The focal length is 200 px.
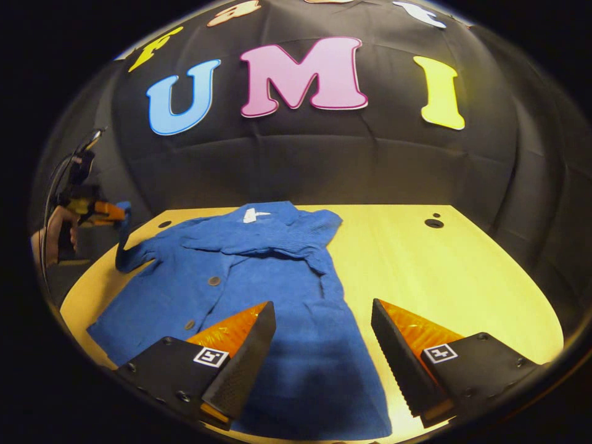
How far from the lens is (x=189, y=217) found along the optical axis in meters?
0.64

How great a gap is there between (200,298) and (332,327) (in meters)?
0.21

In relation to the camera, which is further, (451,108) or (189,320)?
(451,108)

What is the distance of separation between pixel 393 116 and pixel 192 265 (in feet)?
2.09

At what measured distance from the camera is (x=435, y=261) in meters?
0.30

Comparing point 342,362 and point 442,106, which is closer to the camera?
point 342,362

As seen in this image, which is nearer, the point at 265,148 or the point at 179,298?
the point at 179,298

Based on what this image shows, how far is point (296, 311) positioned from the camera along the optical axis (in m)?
0.24

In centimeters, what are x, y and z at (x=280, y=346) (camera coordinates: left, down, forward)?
(2.3, 16.6, 18.9)

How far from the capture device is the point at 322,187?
1.958ft

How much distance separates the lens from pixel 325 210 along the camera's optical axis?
48.1cm

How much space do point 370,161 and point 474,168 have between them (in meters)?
0.38

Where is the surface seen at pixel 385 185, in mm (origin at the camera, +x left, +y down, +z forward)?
(-272, -129, 554)

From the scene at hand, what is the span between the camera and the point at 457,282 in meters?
0.23

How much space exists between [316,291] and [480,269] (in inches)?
12.55

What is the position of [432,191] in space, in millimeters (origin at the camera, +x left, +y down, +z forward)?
(-443, -119, 526)

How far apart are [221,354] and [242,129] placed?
605 mm

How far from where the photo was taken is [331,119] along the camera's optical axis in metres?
0.46

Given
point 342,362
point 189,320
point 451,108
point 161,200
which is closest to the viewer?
point 342,362

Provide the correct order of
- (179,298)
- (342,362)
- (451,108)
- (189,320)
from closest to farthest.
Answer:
(342,362)
(189,320)
(179,298)
(451,108)

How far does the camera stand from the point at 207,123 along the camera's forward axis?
0.51 m

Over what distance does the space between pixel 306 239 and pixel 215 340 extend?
30.8 centimetres

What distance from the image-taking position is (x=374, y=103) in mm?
408
